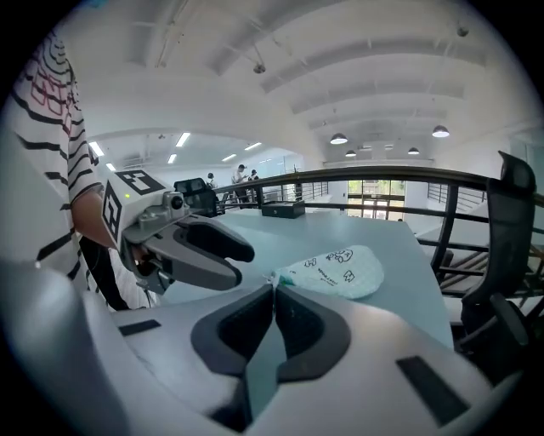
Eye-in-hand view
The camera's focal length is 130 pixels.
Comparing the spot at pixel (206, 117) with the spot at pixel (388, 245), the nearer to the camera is the spot at pixel (388, 245).
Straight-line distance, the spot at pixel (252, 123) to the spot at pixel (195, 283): 418 centimeters.
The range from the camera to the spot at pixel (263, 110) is 321 centimeters.
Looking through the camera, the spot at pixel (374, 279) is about 18 centimeters away.
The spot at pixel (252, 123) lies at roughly 315 centimeters from the camera.
